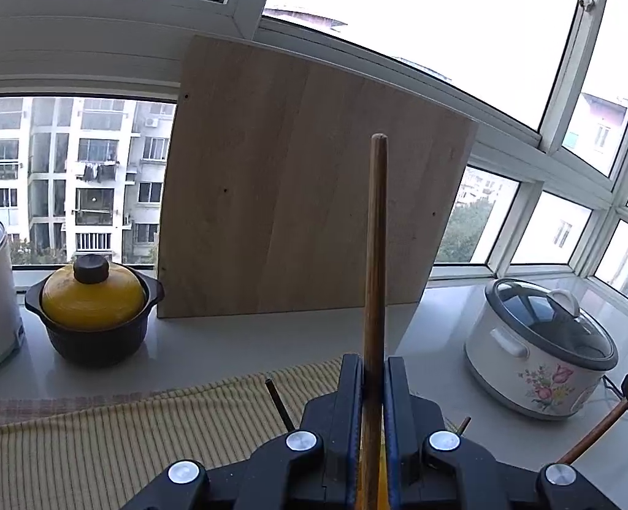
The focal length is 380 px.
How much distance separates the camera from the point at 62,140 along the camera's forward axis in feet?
1.53

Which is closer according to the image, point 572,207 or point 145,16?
point 145,16

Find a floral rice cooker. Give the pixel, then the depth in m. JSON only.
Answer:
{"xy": [540, 357], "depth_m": 0.462}

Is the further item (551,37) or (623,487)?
(551,37)

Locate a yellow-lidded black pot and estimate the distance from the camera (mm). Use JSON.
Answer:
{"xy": [92, 314], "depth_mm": 394}

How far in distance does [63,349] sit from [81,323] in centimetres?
5.8

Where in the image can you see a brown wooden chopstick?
(376, 252)

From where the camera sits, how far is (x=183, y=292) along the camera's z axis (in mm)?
556

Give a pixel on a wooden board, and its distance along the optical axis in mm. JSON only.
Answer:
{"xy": [307, 191], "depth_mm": 583}

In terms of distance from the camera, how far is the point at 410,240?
72.7 centimetres

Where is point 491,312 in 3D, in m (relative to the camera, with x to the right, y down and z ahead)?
(0.281, 0.091, 0.550)

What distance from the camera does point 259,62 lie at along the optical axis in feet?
1.52

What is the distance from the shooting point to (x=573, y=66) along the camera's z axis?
813mm

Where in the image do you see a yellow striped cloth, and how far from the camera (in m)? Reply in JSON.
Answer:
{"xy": [92, 467], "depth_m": 0.295}

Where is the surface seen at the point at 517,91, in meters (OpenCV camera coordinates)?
(0.523, -0.448, 0.834)

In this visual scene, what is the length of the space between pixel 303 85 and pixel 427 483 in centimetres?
52.7

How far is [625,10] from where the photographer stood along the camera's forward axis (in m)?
0.83

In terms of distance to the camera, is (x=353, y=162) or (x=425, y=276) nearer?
(x=353, y=162)

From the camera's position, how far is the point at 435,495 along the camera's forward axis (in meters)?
0.06

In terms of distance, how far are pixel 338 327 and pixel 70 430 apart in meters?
0.47

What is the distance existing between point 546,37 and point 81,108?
1.11 metres

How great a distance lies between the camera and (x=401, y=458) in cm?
7.2
